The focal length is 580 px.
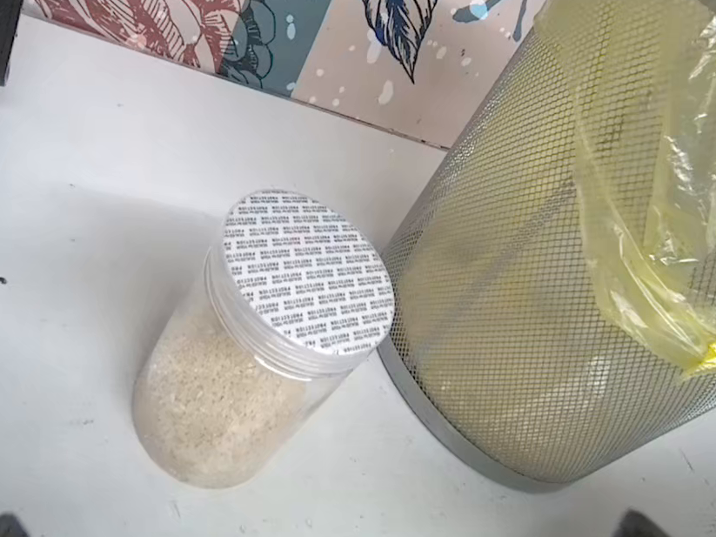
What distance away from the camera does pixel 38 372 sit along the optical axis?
284 mm

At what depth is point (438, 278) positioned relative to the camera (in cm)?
38.3

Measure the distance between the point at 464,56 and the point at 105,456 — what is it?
1.869ft

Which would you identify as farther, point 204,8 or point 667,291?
point 204,8

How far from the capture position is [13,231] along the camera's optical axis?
0.32 meters

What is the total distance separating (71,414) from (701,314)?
30.4 centimetres

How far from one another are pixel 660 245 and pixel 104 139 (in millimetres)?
356

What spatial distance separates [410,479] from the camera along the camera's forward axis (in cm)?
37.7

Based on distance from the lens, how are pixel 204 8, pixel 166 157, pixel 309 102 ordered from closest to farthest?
pixel 166 157 → pixel 204 8 → pixel 309 102

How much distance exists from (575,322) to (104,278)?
266 millimetres

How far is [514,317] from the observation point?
34.6cm

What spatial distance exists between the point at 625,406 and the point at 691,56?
7.31 inches

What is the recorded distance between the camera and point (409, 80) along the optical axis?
68.1 centimetres

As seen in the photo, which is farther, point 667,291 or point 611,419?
point 611,419

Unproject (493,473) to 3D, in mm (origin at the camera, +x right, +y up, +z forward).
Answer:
(88, -125, 412)

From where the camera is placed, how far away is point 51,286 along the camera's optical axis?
0.32m

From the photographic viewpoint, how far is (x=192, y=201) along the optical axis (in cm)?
42.1

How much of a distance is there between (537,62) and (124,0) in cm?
38.1

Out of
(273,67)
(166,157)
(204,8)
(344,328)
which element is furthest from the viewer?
(273,67)

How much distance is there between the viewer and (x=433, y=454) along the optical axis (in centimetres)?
40.2

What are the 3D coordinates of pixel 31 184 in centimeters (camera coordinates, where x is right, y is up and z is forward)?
(-20.4, 5.0, 34.8)

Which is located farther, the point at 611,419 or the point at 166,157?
the point at 166,157

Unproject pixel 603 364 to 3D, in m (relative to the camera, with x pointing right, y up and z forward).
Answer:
(0.130, -0.046, 0.333)
